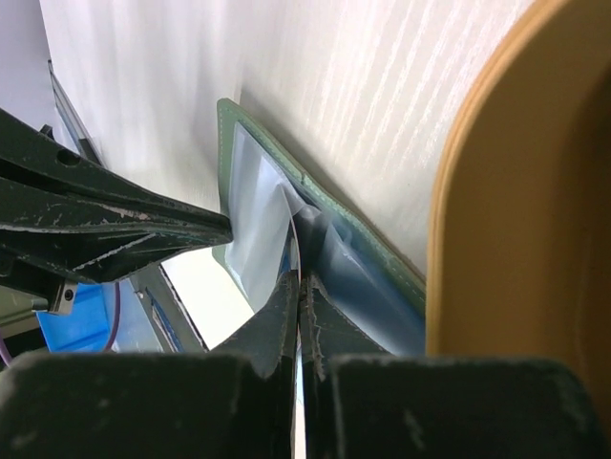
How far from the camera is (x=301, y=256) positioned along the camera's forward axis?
0.149 metres

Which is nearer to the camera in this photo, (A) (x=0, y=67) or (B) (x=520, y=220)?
(B) (x=520, y=220)

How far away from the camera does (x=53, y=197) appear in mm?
171

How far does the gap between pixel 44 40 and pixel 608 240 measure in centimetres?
75.6

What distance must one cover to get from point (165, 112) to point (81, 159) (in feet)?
0.303

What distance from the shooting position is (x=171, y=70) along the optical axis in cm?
23.8

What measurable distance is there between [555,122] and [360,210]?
6.7 cm

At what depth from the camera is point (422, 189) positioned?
113mm

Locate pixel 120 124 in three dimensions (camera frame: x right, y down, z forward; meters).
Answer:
(-0.165, -0.093, 0.366)

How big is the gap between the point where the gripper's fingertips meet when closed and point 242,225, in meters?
0.053

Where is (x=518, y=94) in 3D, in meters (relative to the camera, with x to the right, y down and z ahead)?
(0.040, -0.026, 0.078)

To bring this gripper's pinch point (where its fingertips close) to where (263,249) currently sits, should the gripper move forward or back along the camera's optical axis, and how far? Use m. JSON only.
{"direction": "forward", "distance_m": 0.029}

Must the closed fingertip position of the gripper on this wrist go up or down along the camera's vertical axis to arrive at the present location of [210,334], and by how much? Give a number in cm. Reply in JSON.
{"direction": "down", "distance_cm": 6.1}

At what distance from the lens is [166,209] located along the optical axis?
19.4cm

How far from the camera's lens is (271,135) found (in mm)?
157

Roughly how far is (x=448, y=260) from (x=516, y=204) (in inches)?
0.73

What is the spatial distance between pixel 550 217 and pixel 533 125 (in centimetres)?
2.0

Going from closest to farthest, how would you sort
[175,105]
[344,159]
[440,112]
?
[440,112]
[344,159]
[175,105]

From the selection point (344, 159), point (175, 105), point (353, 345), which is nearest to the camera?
point (353, 345)

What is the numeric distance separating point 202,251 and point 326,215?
15.4cm

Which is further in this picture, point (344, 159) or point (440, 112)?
point (344, 159)

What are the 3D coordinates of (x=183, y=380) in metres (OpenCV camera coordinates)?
(-0.010, 0.012, 0.033)

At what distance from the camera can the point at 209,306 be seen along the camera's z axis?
0.291 meters

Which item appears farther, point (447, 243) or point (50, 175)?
point (50, 175)

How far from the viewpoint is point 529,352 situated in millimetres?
94

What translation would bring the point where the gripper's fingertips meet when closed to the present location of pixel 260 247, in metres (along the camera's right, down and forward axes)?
(-0.018, -0.009, 0.033)

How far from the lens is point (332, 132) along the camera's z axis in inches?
5.41
